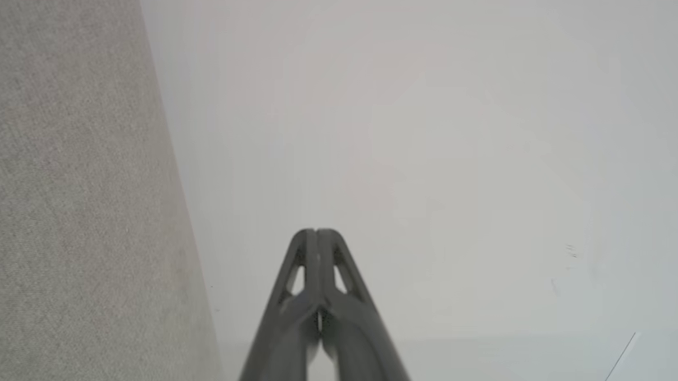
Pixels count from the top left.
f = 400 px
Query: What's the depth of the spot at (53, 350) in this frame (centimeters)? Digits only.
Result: 18.9
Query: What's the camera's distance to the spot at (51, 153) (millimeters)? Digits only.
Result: 193
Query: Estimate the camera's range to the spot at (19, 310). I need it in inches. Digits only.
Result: 6.8
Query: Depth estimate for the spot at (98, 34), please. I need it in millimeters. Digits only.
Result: 241
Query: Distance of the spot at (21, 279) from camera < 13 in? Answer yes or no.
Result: Yes
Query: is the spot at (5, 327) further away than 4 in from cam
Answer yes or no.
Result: Yes
